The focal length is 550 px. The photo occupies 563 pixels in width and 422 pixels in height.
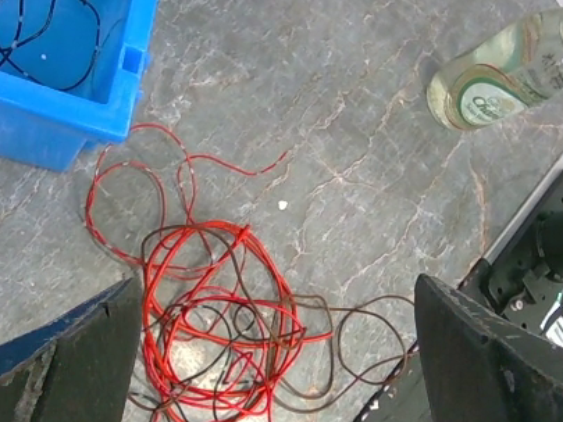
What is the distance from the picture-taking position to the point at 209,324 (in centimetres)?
34.4

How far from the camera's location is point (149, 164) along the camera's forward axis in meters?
0.35

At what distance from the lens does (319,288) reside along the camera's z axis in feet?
1.28

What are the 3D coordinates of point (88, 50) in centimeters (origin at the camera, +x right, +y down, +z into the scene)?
(-12.0, -10.0, 34.0)

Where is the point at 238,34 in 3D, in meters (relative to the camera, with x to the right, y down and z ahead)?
(-0.032, -0.130, 0.402)

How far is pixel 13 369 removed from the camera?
0.08 meters

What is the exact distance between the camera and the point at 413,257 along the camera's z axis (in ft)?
1.44

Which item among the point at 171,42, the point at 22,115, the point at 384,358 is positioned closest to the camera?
the point at 22,115

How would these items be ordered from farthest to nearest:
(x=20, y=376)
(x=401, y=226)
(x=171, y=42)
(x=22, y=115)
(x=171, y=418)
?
(x=401, y=226) → (x=171, y=42) → (x=171, y=418) → (x=22, y=115) → (x=20, y=376)

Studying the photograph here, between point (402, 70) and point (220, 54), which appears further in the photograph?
point (402, 70)

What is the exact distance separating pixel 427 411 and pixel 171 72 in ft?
1.02

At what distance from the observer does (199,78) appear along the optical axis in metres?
0.38

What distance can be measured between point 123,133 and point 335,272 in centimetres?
21.5

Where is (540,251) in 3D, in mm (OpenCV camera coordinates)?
(234, 37, 490)

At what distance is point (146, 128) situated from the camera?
0.35 metres

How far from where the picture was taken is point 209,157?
36.8 centimetres

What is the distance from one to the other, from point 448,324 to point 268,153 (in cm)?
28.7

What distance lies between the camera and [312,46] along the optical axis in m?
0.43

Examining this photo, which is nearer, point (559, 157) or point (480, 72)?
point (480, 72)

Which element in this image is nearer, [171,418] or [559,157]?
[171,418]

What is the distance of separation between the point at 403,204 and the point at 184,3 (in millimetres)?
228

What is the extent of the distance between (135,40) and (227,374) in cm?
20.7

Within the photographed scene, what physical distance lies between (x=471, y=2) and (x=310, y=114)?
25.2 cm
